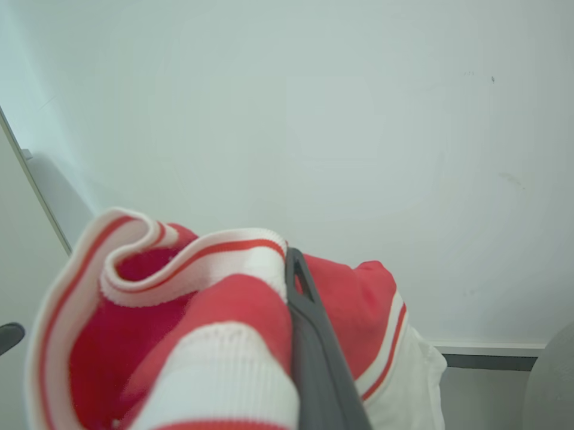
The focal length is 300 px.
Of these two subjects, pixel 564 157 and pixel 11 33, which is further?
pixel 11 33

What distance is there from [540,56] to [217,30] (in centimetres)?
52.7

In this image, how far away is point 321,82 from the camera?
1.763 ft

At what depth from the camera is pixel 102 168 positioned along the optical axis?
84.2 cm

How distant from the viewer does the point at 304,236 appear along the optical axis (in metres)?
0.671

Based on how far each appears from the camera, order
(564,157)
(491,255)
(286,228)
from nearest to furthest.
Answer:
(564,157), (491,255), (286,228)

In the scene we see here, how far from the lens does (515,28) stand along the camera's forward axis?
41.2 cm

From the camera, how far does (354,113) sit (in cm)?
53.6

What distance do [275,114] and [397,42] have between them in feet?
0.786

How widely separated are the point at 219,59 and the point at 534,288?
2.433ft

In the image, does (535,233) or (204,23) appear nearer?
(535,233)

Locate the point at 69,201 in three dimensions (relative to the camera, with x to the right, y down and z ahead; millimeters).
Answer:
(-689, -43, 917)

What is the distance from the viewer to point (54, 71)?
2.506 feet

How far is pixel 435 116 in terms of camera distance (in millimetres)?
489

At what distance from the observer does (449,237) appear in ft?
1.806

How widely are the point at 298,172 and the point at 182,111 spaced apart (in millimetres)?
298

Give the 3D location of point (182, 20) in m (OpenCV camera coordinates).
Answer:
(-0.203, -0.379, 0.588)

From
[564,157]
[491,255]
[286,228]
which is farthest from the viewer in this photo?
[286,228]

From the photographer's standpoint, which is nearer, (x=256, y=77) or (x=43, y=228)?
(x=256, y=77)

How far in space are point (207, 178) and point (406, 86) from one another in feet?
1.514

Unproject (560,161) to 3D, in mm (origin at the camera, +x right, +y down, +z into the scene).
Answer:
(421, -83, 445)

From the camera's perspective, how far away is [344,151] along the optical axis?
1.860 feet

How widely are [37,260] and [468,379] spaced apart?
103.4cm
